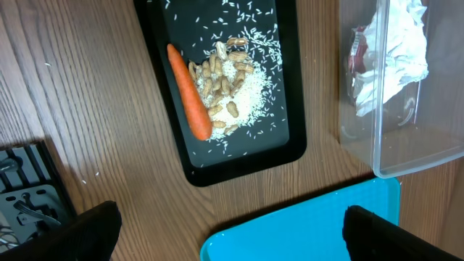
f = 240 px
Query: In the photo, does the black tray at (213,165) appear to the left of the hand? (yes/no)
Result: yes
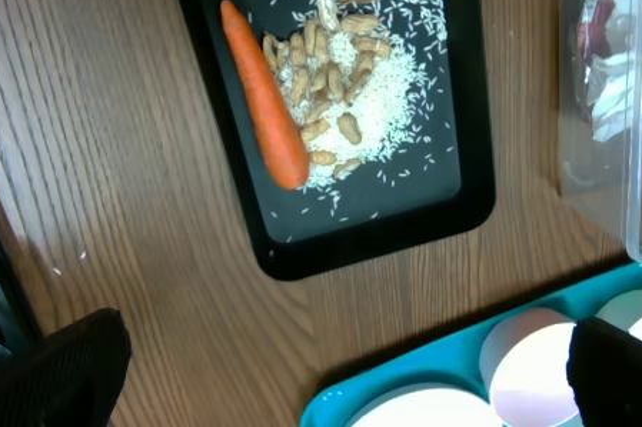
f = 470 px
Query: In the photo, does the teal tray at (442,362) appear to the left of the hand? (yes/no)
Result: no
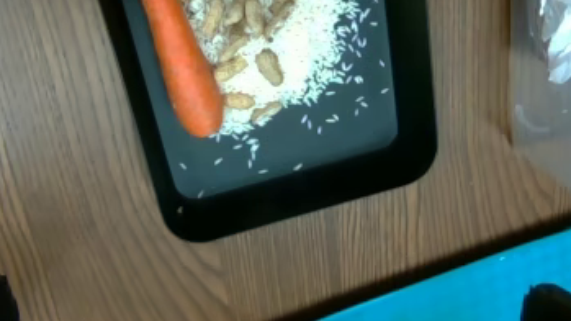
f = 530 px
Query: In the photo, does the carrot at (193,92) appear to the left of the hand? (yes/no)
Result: yes
